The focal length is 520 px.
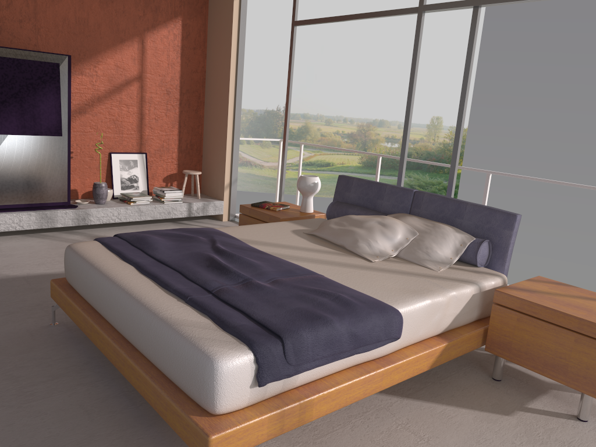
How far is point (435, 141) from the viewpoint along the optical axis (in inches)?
919

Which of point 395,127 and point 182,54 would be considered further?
point 395,127

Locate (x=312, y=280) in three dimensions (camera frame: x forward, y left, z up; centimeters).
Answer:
(282, -8, -31)

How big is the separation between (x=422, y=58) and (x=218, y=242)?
21.4m

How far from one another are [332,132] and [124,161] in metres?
17.6

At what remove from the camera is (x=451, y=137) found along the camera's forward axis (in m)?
23.3

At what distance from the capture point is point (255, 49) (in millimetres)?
22388

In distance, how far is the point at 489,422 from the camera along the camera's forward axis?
8.72ft

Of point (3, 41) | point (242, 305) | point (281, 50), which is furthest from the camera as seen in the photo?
point (281, 50)

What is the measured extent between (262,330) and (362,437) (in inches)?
30.8

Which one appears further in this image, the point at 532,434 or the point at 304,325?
the point at 532,434

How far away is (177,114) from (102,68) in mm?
1066

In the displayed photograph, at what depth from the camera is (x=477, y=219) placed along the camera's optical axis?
3.59 meters

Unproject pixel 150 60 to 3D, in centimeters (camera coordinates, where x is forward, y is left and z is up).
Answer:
(624, 178, 197)

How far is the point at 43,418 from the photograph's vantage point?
2.40 meters

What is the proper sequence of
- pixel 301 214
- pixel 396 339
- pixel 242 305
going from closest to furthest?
pixel 242 305
pixel 396 339
pixel 301 214

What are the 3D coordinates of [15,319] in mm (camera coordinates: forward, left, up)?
(3390, 1856, -633)

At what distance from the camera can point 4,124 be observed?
5.00 metres

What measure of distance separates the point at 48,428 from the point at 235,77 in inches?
193

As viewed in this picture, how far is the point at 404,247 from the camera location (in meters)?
3.51

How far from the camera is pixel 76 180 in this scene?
19.6 feet

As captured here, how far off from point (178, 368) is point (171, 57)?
5165mm
